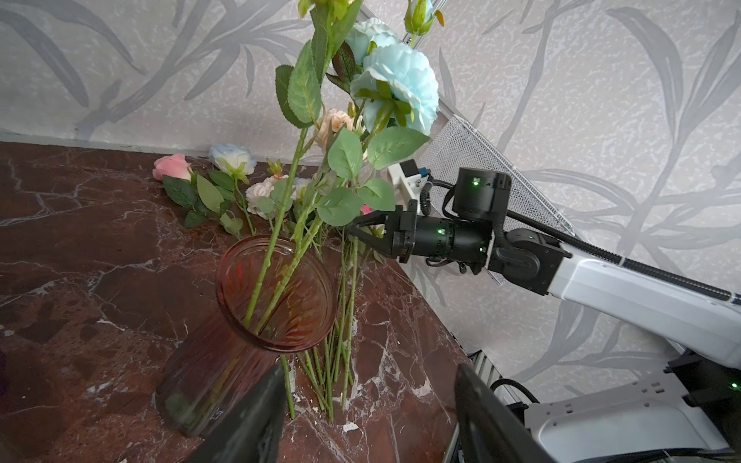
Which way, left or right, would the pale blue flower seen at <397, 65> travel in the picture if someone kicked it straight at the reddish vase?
left
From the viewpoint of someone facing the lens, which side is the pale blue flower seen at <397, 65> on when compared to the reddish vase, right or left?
left
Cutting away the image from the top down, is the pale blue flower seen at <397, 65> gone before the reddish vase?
yes
